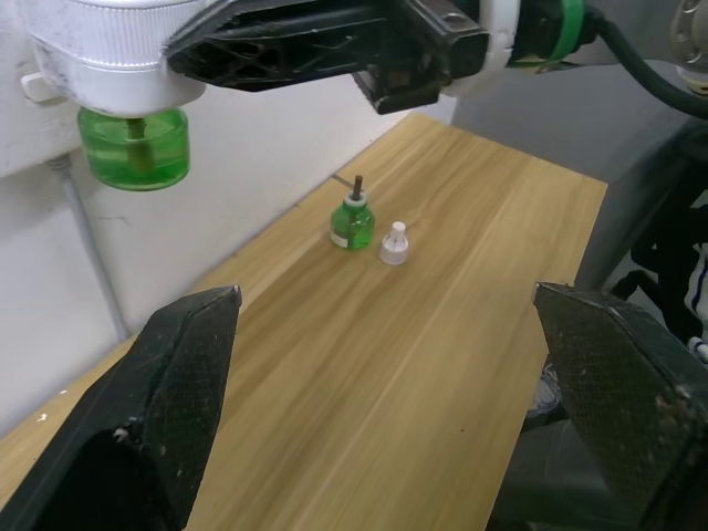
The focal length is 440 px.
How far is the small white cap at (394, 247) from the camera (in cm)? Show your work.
Actual size ≈ 4.2 cm
Edges: (390, 263), (401, 221)
Apparent size = √((401 − 390)² + (263 − 221)²) = 43 px
Depth = focal length × actual size ÷ apparent size = 440 × 4.2 ÷ 43 = 43.0 cm
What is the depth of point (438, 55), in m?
0.13
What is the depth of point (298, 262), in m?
0.43
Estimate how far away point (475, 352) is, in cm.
36.4
